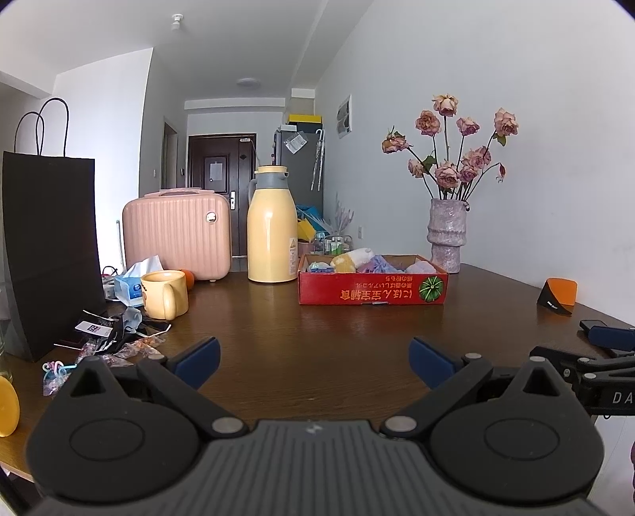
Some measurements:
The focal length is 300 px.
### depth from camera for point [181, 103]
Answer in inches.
around 148.4 in

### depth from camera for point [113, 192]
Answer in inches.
around 94.7 in

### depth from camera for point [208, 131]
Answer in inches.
around 174.7 in

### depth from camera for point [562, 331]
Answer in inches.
around 16.8 in

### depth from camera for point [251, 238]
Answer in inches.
around 30.8 in

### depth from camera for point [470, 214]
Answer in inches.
around 41.6 in

